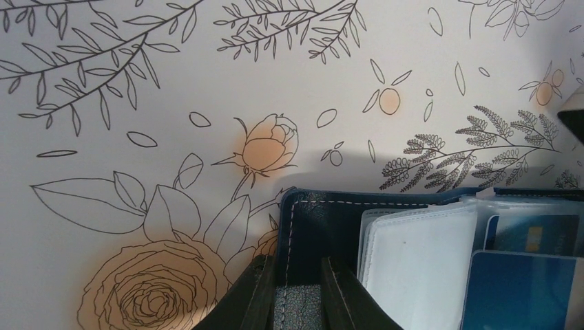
Of the point at 525,19 and the point at 65,267, the more distant from the viewpoint is the point at 525,19.
In this image, the depth of the point at 97,179 is roughly 8 centimeters.
The distance between the lens and the blue card at 518,292 is 11 centimeters.
